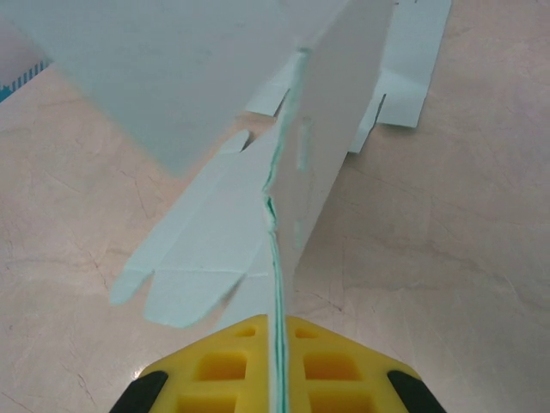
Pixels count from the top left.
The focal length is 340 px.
Prompt: Point <92, 162>: less than 20 cm from camera?
Response: No

Prompt: Find the distance between point <100, 182> and the camera. Answer in centimetres. No need to be exact.
Response: Point <100, 182> sits about 39 cm away.

Prompt: Along the viewing direction, how far away is point <462, 337>, in centimetres? No need to be exact.
Response: Close to 22 cm.

Prompt: Work out how far point <231, 210> is from the camera's viewpoint. Answer in centimetres. No need to be exact.
Response: Maybe 31 cm.

Prompt: Point <476, 276> vs point <49, 92>: is the first one farther from the camera?
Response: No

Prompt: What's the camera depth reading for point <54, 94>, in centimetres? No need to be exact.
Response: Around 52 cm.

